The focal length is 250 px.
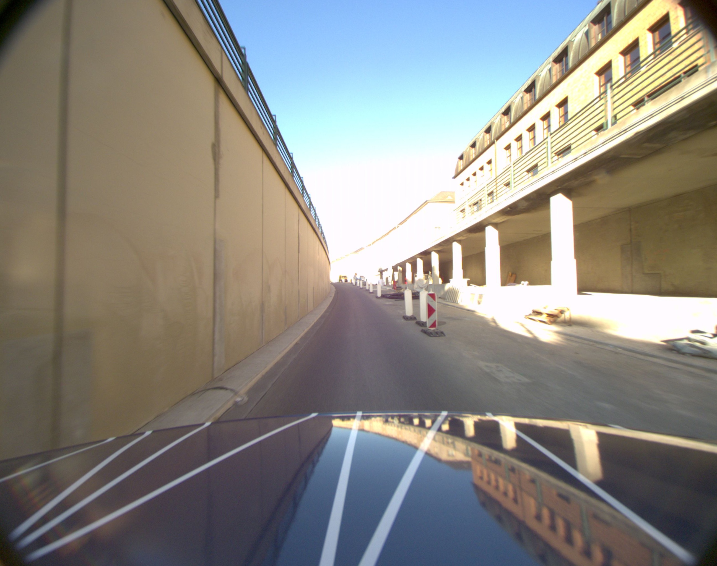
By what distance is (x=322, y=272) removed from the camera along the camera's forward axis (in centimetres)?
1804

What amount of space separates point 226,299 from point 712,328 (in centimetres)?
888

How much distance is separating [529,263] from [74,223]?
19555mm

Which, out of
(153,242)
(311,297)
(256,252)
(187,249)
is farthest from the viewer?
(311,297)

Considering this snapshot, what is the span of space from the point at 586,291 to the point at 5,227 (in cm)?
1727

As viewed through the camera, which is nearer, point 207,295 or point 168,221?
point 168,221

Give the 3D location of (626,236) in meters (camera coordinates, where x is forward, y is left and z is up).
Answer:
(10.57, -11.18, 2.08)

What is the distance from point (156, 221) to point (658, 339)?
372 inches

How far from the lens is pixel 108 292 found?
7.49 ft

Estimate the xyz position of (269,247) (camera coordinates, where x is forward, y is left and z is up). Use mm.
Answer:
(6391, 2301, 966)

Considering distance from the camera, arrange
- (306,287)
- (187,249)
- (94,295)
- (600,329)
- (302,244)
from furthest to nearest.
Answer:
(306,287) > (302,244) > (600,329) > (187,249) > (94,295)

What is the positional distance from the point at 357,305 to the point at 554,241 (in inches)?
443

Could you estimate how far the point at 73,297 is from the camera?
201 cm

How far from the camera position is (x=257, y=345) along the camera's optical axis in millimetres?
5617

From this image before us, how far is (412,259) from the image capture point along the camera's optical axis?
26521mm

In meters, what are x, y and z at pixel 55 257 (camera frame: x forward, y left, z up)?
(1.89, 2.29, 0.21)

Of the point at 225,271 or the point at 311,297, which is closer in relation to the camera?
the point at 225,271

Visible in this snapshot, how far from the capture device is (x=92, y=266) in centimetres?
214

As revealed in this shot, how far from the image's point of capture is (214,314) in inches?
156

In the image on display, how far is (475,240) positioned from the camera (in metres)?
16.9

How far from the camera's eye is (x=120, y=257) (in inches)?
94.4

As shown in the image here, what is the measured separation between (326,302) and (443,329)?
10959 mm

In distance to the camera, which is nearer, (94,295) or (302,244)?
(94,295)
